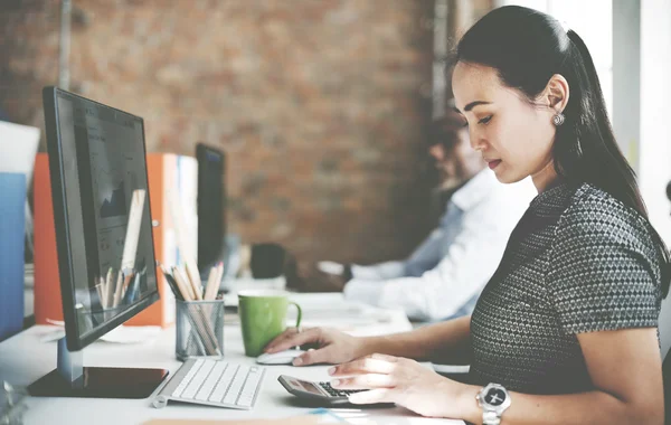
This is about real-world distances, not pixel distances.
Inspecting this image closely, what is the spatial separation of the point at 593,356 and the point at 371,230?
9.31ft

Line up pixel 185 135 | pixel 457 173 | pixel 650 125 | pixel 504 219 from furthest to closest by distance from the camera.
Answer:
pixel 185 135 > pixel 457 173 > pixel 504 219 > pixel 650 125

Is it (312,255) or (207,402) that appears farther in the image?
(312,255)

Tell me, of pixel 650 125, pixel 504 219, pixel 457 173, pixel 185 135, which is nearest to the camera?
pixel 650 125

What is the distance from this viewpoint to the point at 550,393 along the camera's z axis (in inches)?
36.7

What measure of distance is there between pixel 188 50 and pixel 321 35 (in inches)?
31.0

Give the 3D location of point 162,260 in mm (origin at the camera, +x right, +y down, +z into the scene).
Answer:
(-407, 112, 1461)

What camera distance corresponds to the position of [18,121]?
363cm

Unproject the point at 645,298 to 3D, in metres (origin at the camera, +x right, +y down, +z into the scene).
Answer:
(0.41, 0.11, 0.82)

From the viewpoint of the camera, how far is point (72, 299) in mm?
810

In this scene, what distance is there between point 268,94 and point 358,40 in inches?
24.2

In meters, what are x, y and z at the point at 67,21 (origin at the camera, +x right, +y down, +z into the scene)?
(-1.58, -1.12, 3.66)

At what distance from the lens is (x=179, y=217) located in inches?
49.8

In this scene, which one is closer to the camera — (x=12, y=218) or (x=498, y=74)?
(x=498, y=74)

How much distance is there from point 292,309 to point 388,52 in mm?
2344

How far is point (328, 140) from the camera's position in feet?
12.0

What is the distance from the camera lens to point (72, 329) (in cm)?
81

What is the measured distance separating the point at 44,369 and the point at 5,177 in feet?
1.45

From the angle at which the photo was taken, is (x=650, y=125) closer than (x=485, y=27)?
No

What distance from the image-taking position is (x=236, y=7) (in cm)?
364

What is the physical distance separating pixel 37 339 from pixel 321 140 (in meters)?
2.53

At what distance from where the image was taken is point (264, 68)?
3645 millimetres

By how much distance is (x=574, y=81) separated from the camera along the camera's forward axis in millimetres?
1006
